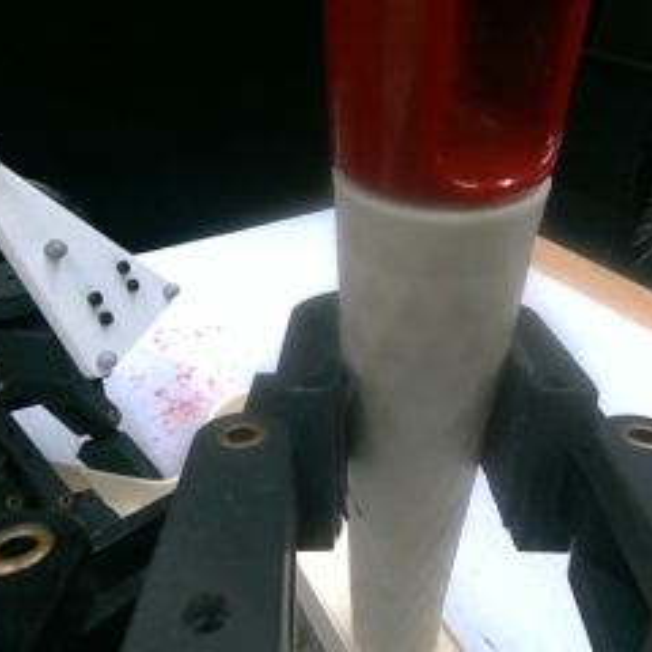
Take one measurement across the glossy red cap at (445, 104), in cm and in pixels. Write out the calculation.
Actual size ≈ 2.5 cm
Endpoints: (332, 104), (569, 104)
Apparent size = 569 − 332 = 237 px
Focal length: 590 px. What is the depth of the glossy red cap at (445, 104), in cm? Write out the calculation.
Distance = focal length × actual size / apparent size = 590 × 2.5 / 237 = 6.2 cm
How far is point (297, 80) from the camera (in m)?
1.210
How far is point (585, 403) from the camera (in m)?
0.075
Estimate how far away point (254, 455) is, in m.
0.067
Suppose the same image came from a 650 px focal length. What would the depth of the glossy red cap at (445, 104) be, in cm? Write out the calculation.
Distance = focal length × actual size / apparent size = 650 × 2.5 / 237 = 6.9 cm
